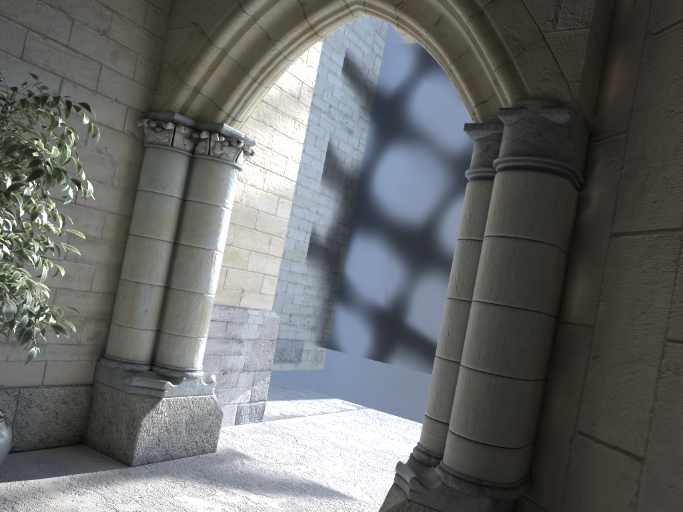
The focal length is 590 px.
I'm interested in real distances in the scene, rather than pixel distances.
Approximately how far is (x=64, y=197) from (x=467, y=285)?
5.22ft

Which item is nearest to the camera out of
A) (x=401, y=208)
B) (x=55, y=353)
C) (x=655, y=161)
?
(x=655, y=161)

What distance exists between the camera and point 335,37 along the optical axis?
7.57 m

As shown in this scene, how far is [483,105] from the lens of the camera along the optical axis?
2298 millimetres

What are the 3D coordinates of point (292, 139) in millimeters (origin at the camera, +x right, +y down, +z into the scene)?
(-339, -1001, 4089)

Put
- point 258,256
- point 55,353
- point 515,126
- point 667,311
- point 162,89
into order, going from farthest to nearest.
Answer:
point 258,256 > point 162,89 > point 55,353 > point 515,126 > point 667,311

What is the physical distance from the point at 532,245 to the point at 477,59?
0.83 meters

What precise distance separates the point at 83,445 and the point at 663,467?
261 centimetres

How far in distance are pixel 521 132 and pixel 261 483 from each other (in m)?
2.03

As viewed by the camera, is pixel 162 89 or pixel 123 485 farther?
pixel 162 89

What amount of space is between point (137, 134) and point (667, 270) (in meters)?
2.50

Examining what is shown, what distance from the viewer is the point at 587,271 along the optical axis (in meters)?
2.08

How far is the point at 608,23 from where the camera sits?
219cm

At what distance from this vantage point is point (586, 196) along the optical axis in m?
2.17

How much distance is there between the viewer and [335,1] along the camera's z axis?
2.74 m

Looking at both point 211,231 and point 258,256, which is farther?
point 258,256

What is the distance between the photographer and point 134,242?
9.79 feet

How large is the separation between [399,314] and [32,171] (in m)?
2.75

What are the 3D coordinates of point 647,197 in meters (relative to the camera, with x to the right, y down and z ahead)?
(0.96, -0.27, 1.86)

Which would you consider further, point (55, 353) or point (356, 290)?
point (356, 290)

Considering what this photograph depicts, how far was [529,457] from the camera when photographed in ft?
7.00

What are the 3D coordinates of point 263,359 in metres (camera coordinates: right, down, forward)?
(-0.54, 0.53, 4.13)

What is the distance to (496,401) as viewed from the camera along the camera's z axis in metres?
1.96
